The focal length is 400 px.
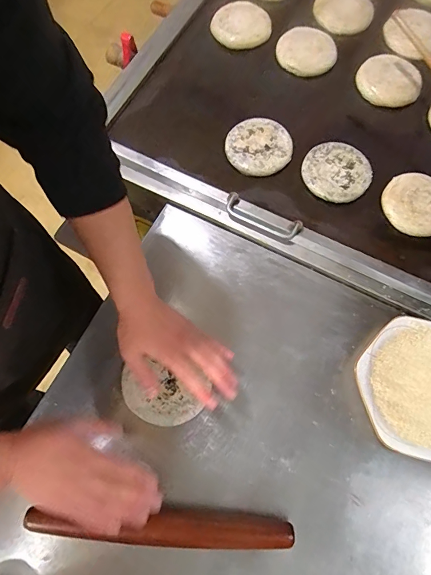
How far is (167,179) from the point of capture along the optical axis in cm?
72.5

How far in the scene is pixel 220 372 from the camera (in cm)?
53.9

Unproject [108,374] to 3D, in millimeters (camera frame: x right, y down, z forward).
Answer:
(-164, 132, 608)

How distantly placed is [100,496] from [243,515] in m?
0.195

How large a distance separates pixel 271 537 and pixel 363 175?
24.66 inches

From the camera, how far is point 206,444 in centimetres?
59.2

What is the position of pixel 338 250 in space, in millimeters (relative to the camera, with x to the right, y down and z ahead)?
(214, -64, 693)

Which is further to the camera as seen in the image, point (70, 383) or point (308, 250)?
point (308, 250)

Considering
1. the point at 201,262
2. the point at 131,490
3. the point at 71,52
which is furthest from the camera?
the point at 201,262

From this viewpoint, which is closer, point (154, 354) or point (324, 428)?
point (154, 354)

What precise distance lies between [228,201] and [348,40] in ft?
2.252

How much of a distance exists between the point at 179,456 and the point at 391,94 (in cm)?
81.7

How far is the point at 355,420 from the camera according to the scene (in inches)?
24.11

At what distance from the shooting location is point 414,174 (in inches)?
30.82

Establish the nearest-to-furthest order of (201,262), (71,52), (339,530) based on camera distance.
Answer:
(71,52) < (339,530) < (201,262)

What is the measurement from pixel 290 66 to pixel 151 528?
905mm

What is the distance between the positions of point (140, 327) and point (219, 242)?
25.1 centimetres

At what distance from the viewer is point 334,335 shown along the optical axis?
65.2 cm

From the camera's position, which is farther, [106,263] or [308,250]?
[308,250]

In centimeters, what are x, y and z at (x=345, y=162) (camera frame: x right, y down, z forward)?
(25.1, -24.1, 76.9)

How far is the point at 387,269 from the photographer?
679 millimetres

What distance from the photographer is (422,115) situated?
88.4cm

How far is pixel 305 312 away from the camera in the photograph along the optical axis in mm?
663
